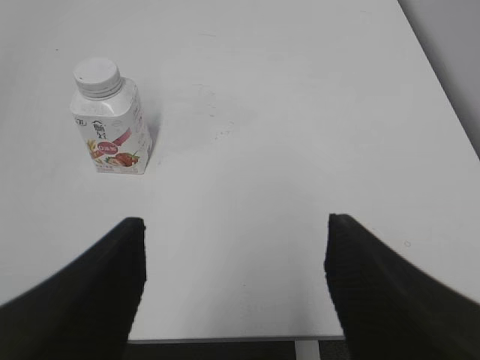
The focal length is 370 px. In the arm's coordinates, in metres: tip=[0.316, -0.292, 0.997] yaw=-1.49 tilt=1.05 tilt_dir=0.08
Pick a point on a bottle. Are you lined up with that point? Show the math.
Bottle: pixel (113, 131)
Going straight down, the gripper lands at: (231, 358)
Gap right in the picture: about -0.115 m
Gap up in the picture: about 0.189 m
Picture right, in the arm's axes = (cos(yaw), sin(yaw)) = (cos(-1.49), sin(-1.49)) = (0.081, -0.997)
Picture up, in the arm's axes = (-sin(yaw), cos(yaw)) = (0.997, 0.081)
Move = gap right * picture right + gap up * picture up = -0.115 * (0.081, -0.997) + 0.189 * (0.997, 0.081) = (0.179, 0.130) m
New position = tip + move = (0.316, -0.292) + (0.179, 0.130) = (0.495, -0.162) m
Distance to move = sqrt(0.179^2 + 0.130^2) = 0.221 m
Lined up (within 0.02 m)? 0.221 >= 0.02, so no
